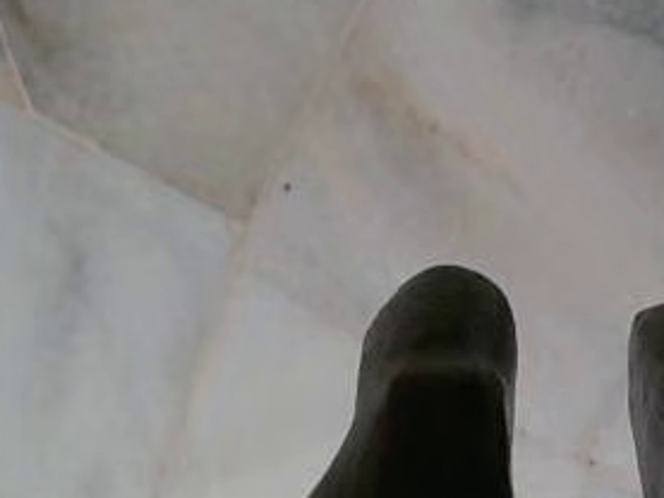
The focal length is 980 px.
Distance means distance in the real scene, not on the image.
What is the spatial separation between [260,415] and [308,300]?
93mm

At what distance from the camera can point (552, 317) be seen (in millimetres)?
630

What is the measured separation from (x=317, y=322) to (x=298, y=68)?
0.561 feet

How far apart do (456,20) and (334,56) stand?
84 millimetres

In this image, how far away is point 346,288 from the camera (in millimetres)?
667

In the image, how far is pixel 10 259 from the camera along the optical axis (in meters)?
0.73

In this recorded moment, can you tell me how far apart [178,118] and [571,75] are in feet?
0.87

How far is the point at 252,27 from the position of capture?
65.6 cm

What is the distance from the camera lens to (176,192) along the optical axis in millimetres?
690

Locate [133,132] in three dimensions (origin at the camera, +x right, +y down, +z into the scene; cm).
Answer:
(-13.1, -7.8, 69.2)

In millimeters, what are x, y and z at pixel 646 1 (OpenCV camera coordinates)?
(194, -154, 582)

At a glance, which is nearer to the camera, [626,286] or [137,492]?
[626,286]

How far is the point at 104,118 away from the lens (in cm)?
69.6

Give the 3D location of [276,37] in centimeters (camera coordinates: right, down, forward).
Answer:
(-3.4, -13.8, 65.2)

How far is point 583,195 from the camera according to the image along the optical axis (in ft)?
2.01

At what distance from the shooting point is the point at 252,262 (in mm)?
682

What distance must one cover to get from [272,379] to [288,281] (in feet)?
0.24

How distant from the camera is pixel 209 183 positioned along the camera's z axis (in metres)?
0.68

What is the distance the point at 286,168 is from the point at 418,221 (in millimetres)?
96
